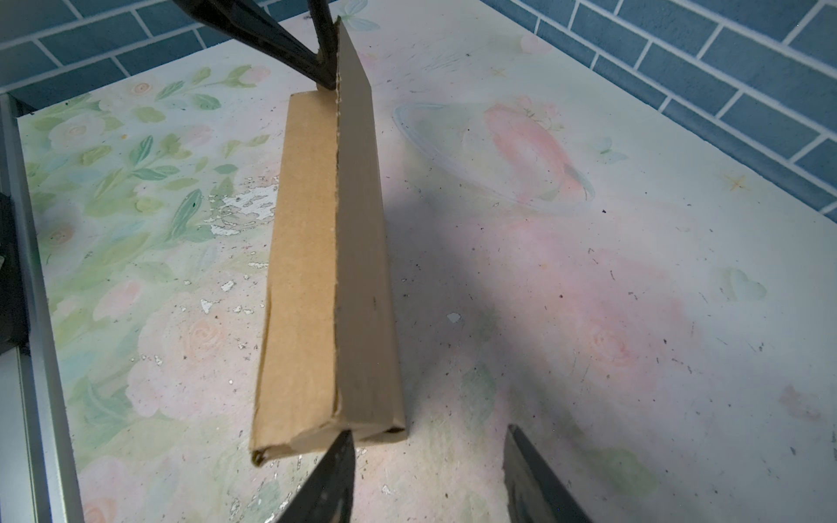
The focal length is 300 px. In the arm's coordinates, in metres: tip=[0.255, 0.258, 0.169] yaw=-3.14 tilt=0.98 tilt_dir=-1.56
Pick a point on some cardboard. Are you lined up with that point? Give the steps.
Cardboard: at (332, 393)
Going straight down, the gripper lands at: (424, 447)
Error right in the image: about -0.029 m
Error up in the image: about 0.013 m
Image right, in the arm's axes = (cos(yaw), sin(yaw)) = (cos(-3.14), sin(-3.14)) = (-1.000, -0.002)
Image up, in the arm's axes = (-sin(yaw), cos(yaw)) = (0.002, -1.000)
Move = error right * image right + error up * image up = -0.029 * (-1.000, -0.002) + 0.013 * (0.002, -1.000) = (0.029, -0.013) m
Target = tip + move = (0.255, 0.258) + (0.029, -0.013) = (0.284, 0.245) m
Distance to move = sqrt(0.029^2 + (-0.013)^2) = 0.032 m
Lined up (within 0.02 m)? 0.032 >= 0.02, so no
